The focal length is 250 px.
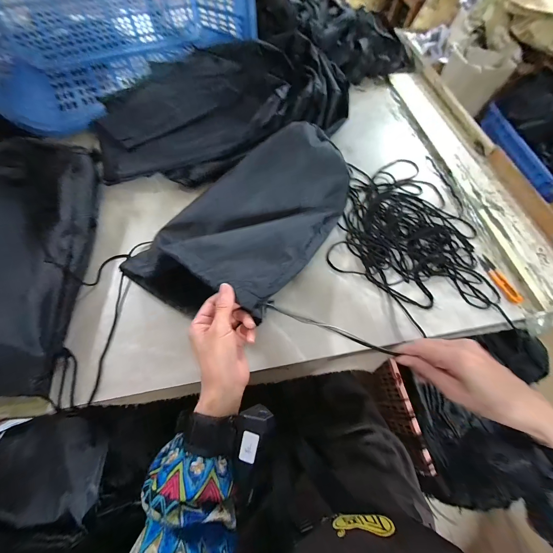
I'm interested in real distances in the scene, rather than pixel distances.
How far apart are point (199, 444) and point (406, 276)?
0.410m

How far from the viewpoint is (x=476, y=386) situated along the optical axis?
24.5 cm

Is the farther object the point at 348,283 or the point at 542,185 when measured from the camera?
the point at 542,185

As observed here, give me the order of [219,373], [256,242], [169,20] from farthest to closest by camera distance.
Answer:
[169,20]
[256,242]
[219,373]

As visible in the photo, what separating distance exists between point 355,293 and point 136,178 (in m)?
0.489

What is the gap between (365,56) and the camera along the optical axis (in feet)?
2.172

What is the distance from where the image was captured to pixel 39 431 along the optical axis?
578mm

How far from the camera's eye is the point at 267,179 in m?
0.467

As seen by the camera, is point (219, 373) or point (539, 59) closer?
point (219, 373)

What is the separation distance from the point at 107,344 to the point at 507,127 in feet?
6.087

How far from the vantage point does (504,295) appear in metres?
0.448

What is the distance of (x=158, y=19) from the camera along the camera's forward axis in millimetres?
701

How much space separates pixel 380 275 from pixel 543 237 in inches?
13.99

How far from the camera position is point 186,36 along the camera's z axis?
74.9 centimetres

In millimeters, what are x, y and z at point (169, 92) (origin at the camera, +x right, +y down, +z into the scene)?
(-246, -422, 571)

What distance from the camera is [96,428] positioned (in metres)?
0.594

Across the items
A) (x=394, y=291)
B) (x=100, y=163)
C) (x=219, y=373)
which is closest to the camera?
(x=219, y=373)

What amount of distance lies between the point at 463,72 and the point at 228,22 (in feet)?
4.005

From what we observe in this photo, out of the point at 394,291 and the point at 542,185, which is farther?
the point at 542,185

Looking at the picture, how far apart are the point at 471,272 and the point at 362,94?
56.9 centimetres

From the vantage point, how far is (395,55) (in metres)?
0.738

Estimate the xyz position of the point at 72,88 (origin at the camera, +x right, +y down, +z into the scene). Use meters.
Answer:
(-0.529, -0.486, 0.645)

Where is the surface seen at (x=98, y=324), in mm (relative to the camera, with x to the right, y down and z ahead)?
(-281, 76, 392)
